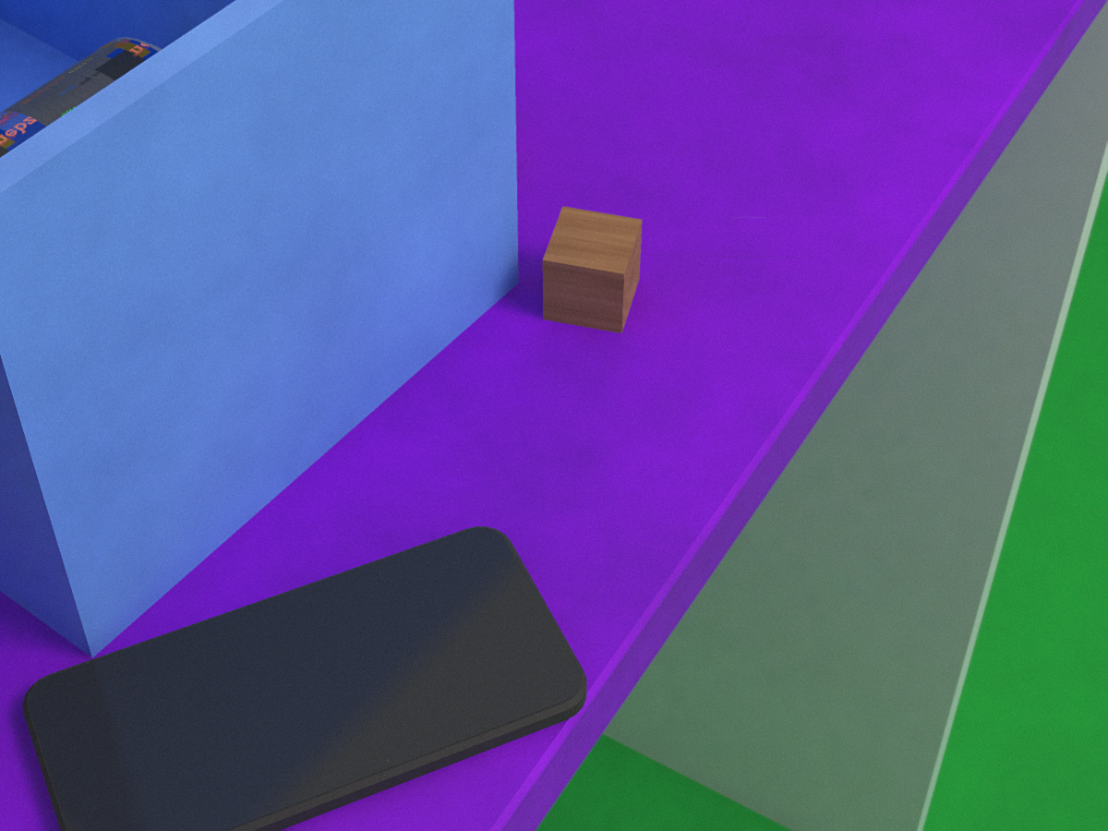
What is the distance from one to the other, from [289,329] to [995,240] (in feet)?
1.73

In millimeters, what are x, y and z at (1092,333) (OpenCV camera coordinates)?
(518, -79, 1838)

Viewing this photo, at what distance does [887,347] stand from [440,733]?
1.981 ft

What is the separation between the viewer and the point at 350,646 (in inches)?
21.66

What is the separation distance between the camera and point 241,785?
51.9 cm

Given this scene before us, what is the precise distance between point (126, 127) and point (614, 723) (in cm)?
110.5

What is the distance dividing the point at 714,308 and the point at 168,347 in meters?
0.21

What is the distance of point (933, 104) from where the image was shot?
731 mm

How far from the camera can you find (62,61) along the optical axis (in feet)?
2.44

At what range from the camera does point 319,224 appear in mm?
549

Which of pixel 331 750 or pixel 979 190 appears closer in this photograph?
pixel 331 750

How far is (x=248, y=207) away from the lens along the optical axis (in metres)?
0.52

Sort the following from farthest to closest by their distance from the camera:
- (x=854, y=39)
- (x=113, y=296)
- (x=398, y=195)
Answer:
(x=854, y=39) → (x=398, y=195) → (x=113, y=296)

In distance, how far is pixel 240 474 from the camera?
57.6cm

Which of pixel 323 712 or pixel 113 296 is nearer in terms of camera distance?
pixel 113 296

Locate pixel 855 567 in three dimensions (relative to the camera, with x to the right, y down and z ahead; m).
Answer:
(0.193, 0.097, 1.222)

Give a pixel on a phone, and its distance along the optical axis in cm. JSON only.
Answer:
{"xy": [308, 695], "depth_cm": 53.9}

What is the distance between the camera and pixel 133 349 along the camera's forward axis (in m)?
0.51
